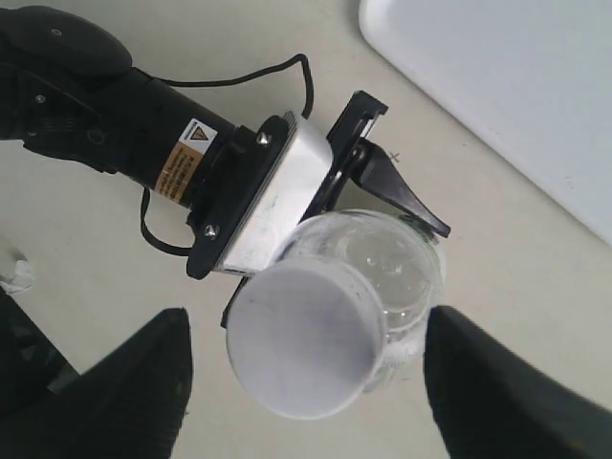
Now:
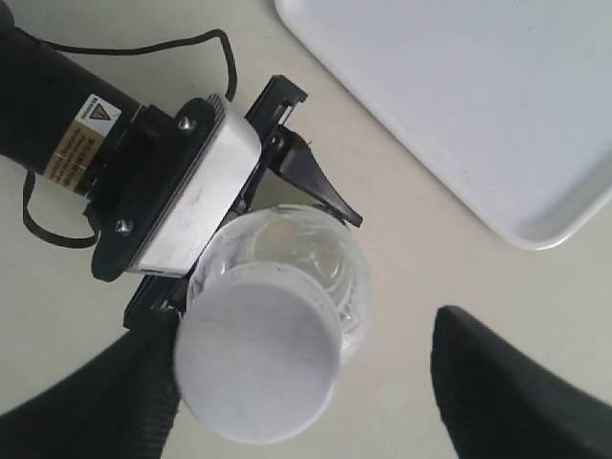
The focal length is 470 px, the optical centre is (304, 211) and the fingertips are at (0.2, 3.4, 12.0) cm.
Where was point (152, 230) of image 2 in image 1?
[234, 234]
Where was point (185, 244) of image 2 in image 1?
[263, 247]
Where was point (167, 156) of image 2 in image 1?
[248, 168]
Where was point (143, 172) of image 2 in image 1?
[229, 183]
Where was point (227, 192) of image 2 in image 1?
[300, 200]
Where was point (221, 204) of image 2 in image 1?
[295, 210]
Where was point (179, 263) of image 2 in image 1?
[257, 265]
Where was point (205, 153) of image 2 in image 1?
[279, 163]
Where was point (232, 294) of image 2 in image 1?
[276, 278]
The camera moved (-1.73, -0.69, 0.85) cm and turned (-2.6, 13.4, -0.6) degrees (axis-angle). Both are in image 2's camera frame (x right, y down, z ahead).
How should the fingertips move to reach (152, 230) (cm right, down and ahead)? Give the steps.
Match in image 1: (234, 234)
Lens distortion: small
With the camera's turn undone = (234, 234) rotated by (2.6, -13.4, 0.6) degrees = (115, 212)
Shift in x = 115 − 152 = -37 px
Pixels from centre = 115 − 304 = -189 px
Depth = (focal length × move right − pixels from centre × move ahead) / shift = (470 × (-1.73) − (-189) × 0.85) / (-37) = (-813.1 − (-160.65)) / (-37) = -652.45 / (-37) = 17.6 cm
Right of the camera = (x − centre x) × depth / focal length = (152 − 304) × 17.6 / 470 = -5.7 cm
Down from the camera = (y − centre y) × depth / focal length = (230 − 211) × 17.6 / 470 = 0.7 cm
Offset = (right, down, depth) − fingertips = (-5.7, 0.7, 17.6) − (0.2, 3.4, 12.0) = (-5.9, -2.7, 5.6) cm
Between the fingers? no
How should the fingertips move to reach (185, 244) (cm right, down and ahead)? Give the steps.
Match in image 1: (263, 247)
Lens distortion: small
With the camera's turn undone = (263, 247) rotated by (2.6, -13.4, 0.6) degrees = (148, 226)
Shift in x = 148 − 185 = -37 px
Pixels from centre = 148 − 304 = -156 px
Depth = (focal length × move right − pixels from centre × move ahead) / shift = (470 × (-1.73) − (-156) × 0.85) / (-37) = (-813.1 − (-132.6)) / (-37) = -680.5 / (-37) = 18.4 cm
Right of the camera = (x − centre x) × depth / focal length = (185 − 304) × 18.4 / 470 = -4.7 cm
Down from the camera = (y − centre y) × depth / focal length = (244 − 211) × 18.4 / 470 = 1.3 cm
Offset = (right, down, depth) − fingertips = (-4.7, 1.3, 18.4) − (0.2, 3.4, 12.0) = (-4.9, -2.1, 6.4) cm
Between the fingers? no
